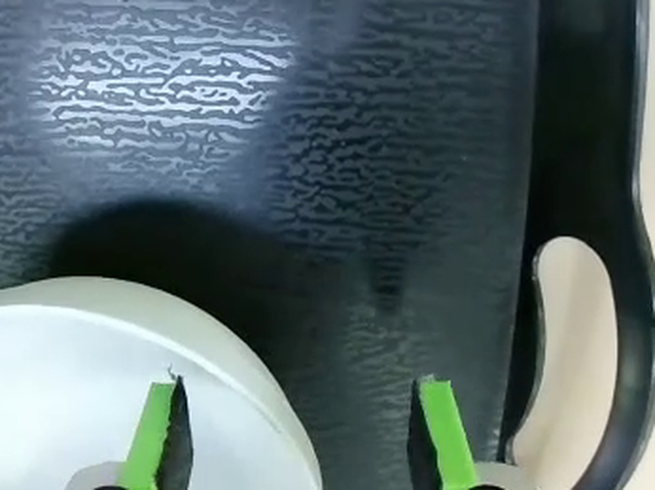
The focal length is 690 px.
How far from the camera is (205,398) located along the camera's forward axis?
0.164 metres

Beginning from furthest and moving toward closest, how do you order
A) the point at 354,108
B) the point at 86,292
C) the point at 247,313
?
the point at 247,313 → the point at 354,108 → the point at 86,292

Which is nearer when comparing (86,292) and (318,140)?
(86,292)

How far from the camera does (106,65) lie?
0.524 feet

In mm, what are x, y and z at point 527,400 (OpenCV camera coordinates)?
(59, 46, 195)

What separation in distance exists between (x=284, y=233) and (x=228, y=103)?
3.7 centimetres

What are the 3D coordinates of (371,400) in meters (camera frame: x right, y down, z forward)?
(0.013, 0.046, 0.198)

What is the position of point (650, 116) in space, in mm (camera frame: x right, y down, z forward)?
(86, -34, 168)

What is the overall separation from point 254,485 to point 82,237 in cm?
8.0

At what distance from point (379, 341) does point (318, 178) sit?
0.050m

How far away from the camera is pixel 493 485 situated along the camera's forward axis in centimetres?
11.0

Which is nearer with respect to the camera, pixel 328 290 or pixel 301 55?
pixel 301 55

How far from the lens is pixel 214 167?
17.1cm

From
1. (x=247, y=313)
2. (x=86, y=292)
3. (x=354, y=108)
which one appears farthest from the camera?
(x=247, y=313)

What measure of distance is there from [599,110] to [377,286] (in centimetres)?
7.4

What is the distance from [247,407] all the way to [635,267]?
9.8cm

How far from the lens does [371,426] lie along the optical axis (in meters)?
0.202

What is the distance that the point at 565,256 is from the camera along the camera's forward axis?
181mm

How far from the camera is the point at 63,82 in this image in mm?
161

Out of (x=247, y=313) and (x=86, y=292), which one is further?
(x=247, y=313)

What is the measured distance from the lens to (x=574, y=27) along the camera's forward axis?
0.486ft

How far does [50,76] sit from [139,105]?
25 millimetres

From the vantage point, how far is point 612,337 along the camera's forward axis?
7.52 inches
